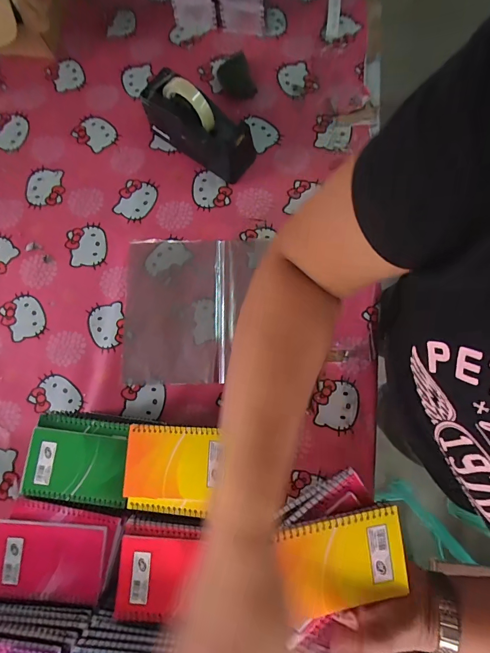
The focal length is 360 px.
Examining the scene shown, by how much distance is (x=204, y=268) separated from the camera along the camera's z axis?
0.645 meters

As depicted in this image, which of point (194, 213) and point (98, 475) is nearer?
point (98, 475)

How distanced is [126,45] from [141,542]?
34.85 inches

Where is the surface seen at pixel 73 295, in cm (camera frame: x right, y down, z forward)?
(-30.4, -5.5, 63.9)

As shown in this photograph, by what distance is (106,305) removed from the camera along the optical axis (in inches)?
24.86

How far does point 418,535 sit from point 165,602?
1.216 metres

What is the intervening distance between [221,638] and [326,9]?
1.024m

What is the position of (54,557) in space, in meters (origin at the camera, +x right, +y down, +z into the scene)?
(-0.227, 0.276, 0.429)

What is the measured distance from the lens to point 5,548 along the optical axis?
16.77 inches

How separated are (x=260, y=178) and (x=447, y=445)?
1.816ft

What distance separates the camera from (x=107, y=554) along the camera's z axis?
1.413 feet

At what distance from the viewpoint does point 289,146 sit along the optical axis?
67.7cm

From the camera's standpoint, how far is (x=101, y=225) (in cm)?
65.7

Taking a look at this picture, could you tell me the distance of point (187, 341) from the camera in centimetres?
61.9

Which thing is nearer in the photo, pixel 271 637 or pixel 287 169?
pixel 271 637

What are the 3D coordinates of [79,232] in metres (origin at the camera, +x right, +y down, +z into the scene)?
(-0.300, -0.171, 0.653)

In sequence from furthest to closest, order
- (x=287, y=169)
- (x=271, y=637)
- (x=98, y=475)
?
1. (x=287, y=169)
2. (x=98, y=475)
3. (x=271, y=637)

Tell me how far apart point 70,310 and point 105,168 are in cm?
27.9

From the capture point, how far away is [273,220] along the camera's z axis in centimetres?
65.3

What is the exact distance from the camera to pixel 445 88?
205 mm

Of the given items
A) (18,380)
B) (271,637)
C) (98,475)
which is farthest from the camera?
(18,380)

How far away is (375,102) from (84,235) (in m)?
0.612

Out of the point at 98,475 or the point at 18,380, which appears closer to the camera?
the point at 98,475
